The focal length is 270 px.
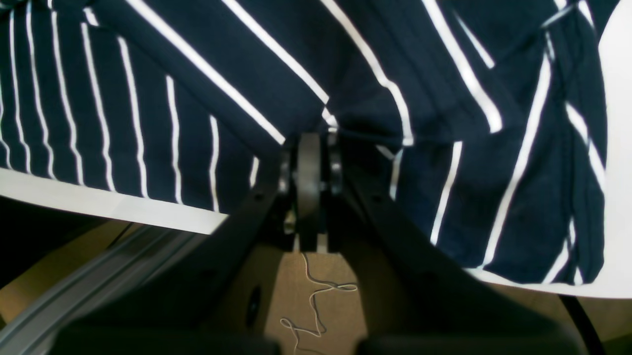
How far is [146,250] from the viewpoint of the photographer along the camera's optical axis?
290 millimetres

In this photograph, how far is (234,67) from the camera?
5.84 inches

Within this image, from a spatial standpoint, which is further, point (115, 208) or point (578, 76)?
point (115, 208)

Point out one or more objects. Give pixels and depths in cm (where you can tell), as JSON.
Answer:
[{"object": "loose thread", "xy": [311, 299]}, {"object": "shirt", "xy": [207, 59], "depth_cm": 14.9}]

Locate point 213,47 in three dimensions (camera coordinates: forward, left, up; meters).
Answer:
(0.146, 0.056, 0.071)

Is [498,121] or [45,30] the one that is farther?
[45,30]

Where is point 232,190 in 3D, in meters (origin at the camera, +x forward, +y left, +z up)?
(0.181, 0.057, -0.008)

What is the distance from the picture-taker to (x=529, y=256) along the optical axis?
143mm

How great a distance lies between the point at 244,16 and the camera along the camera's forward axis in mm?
137

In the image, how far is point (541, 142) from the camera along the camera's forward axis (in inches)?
4.80

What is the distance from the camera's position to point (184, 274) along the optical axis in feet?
0.186

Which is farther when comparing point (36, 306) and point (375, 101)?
point (36, 306)

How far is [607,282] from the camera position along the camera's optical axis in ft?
0.502

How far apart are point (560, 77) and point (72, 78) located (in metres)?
0.275

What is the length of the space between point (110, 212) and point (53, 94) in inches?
3.71

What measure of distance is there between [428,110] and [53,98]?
24.3cm

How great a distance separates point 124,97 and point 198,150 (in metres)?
0.058

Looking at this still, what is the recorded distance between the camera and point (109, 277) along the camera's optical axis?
0.852 ft
